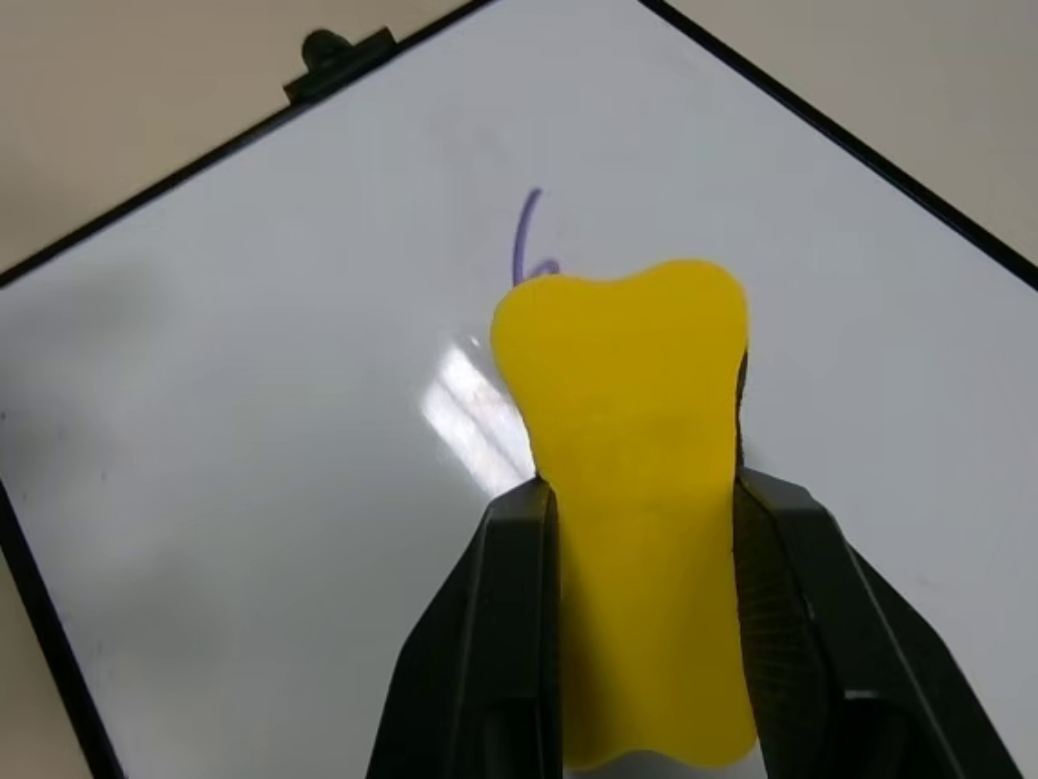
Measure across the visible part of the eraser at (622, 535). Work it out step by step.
True span ≈ 6.4 cm
Opposite edges: (618, 278), (627, 750)
Span in the image = √((627 - 618)² + (750 - 278)²) = 472 px
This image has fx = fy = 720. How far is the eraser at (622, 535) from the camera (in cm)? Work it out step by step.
Depth = focal length × true span / span in the image = 720 × 6.4 / 472 = 9.8 cm
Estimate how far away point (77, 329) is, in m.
0.166
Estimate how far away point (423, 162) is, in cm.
18.0
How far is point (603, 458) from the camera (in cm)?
9.7
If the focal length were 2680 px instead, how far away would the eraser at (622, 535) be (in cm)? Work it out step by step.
Depth = focal length × true span / span in the image = 2680 × 6.4 / 472 = 36.3 cm
